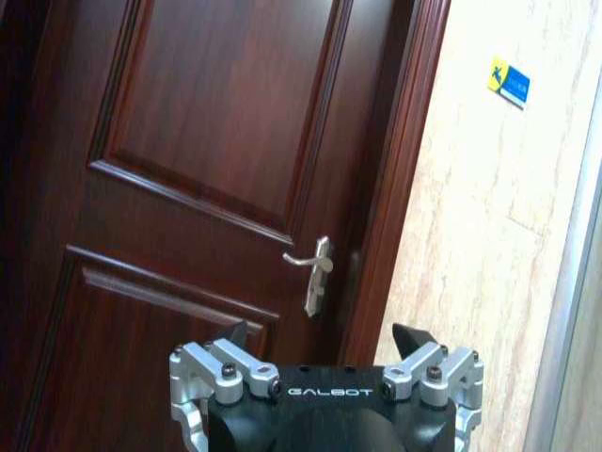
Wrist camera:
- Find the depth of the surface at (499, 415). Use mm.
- around 753 millimeters
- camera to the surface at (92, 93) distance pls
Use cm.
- around 59.3 centimeters
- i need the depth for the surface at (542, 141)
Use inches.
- around 30.7 inches
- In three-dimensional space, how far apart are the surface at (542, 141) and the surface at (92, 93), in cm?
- around 102.7 centimeters
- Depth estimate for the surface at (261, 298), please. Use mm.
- around 690 millimeters
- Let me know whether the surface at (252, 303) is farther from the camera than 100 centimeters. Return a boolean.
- false
